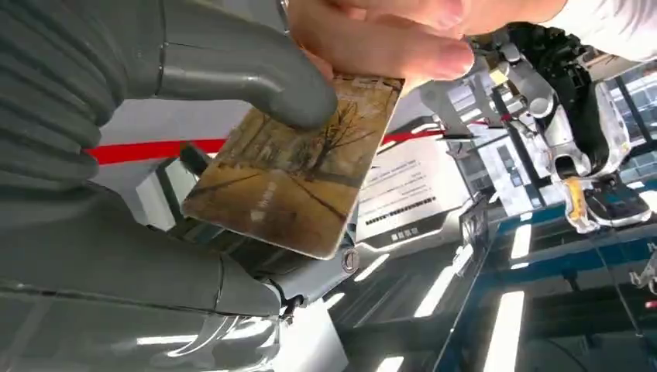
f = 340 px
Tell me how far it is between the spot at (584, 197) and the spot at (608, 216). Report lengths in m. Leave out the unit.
0.14
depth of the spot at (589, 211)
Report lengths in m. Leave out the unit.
1.48
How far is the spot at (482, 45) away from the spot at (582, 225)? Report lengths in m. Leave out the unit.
0.92
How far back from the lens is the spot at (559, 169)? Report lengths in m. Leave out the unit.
1.34
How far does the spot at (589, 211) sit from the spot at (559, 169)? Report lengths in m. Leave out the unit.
0.33
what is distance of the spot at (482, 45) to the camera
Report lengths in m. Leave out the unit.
1.48
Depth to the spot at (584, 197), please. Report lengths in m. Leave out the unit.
1.48
